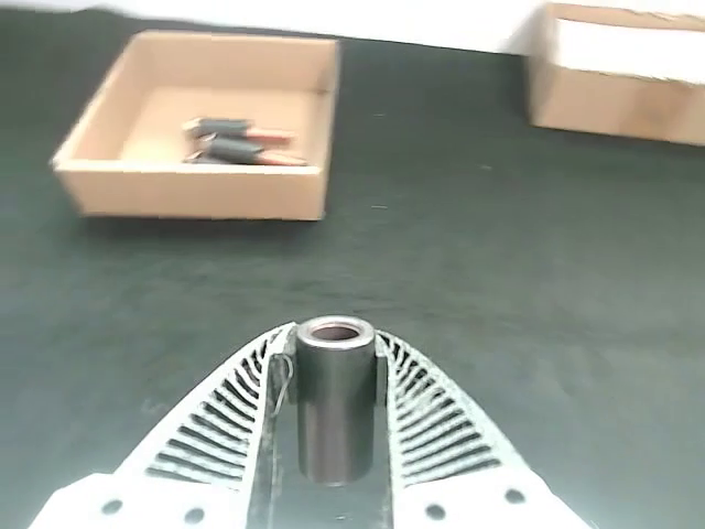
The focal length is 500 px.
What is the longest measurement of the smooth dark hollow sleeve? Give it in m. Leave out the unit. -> 0.042
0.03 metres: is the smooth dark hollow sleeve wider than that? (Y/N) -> N
